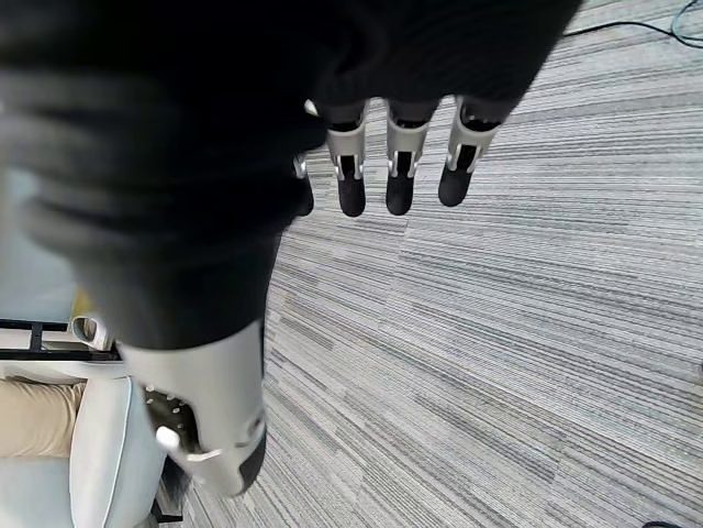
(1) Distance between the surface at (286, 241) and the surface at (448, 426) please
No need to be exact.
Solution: 83 centimetres
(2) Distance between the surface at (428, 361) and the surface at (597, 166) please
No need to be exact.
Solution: 47 centimetres
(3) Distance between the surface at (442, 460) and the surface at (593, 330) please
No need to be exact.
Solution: 37 centimetres
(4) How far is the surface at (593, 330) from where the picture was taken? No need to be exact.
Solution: 55 centimetres
